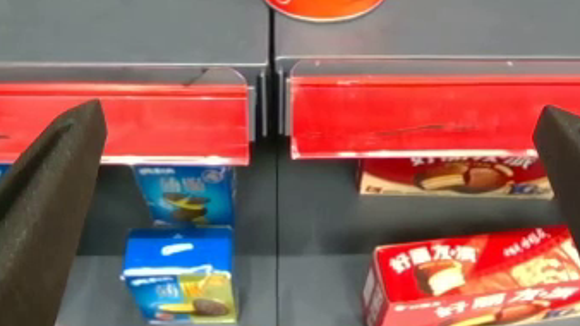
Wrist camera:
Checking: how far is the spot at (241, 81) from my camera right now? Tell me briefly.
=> The range from the camera to the spot at (241, 81) is 24.4 cm.
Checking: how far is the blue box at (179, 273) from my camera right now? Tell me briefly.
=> The range from the camera to the blue box at (179, 273) is 45.4 cm.
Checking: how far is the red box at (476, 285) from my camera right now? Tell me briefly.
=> The range from the camera to the red box at (476, 285) is 46.9 cm.
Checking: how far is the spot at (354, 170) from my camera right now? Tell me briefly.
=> The range from the camera to the spot at (354, 170) is 62.4 cm.
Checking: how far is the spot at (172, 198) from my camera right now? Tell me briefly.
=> The range from the camera to the spot at (172, 198) is 52.7 cm.
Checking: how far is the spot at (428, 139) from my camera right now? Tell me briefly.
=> The range from the camera to the spot at (428, 139) is 25.5 cm.
